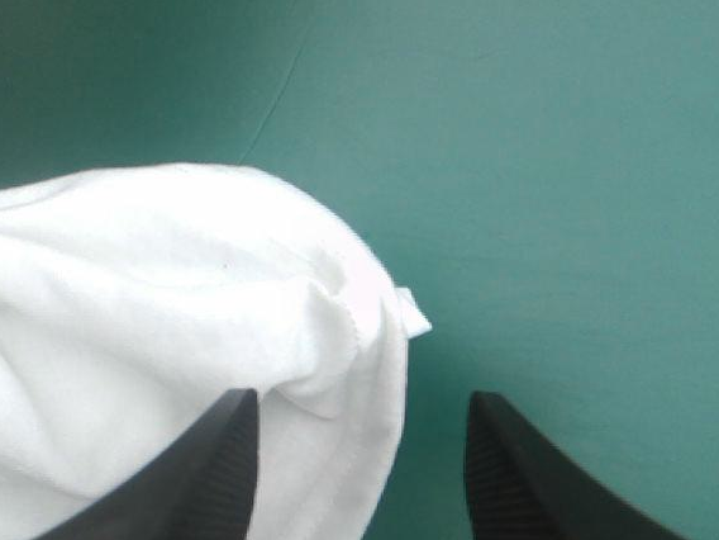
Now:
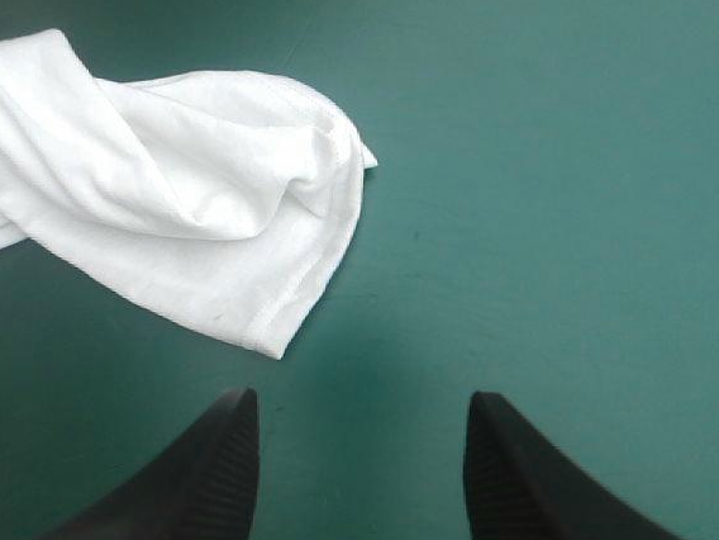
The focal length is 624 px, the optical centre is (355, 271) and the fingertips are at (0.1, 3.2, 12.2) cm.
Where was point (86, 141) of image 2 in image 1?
out of view
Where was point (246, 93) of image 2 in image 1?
[180, 213]
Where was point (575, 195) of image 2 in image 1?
out of view
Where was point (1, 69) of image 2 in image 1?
out of view
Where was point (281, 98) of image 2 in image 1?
[248, 220]
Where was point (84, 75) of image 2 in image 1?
out of view
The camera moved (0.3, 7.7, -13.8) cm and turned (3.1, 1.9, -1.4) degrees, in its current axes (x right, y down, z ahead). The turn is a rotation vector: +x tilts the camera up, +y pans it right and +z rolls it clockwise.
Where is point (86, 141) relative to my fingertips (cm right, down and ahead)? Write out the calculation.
Same point in image 1: out of view, so can't triangulate
Depth by eye: about 28.2 cm
Right of the camera: about -12.0 cm
Down from the camera: about -5.8 cm
From the fingertips = (right, down, depth) - fingertips = (-12.0, -5.8, 28.2) - (0.1, 3.2, 12.2) = (-12.1, -9.0, 16.0) cm
Is that point where the fingertips would close? no
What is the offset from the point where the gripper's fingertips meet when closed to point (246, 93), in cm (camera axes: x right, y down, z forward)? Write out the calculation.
Same point in image 1: (180, 213)
Lens distortion: small
Without the rotation = (180, 213) rotated by (-3.1, -1.9, 1.4) degrees = (159, 242)
Parallax in y = 242 - 93 = 149 px
Pixels from centre = 242 - 271 = -29 px
Depth = (focal length * move down - pixels from centre * move ahead) / parallax = (624 * 7.7 - (-29) * (-13.8)) / 149 = (4804.8 - 400.2) / 149 = 4404.6 / 149 = 29.6 cm
Right of the camera = (x - centre x) * depth / focal length = (246 - 355) * 29.6 / 624 = -5.2 cm
Down from the camera = (y - centre y) * depth / focal length = (93 - 271) * 29.6 / 624 = -8.4 cm
From the fingertips = (right, down, depth) - fingertips = (-5.2, -8.4, 29.6) - (0.1, 3.2, 12.2) = (-5.3, -11.6, 17.4) cm
Is that point where the fingertips would close? no
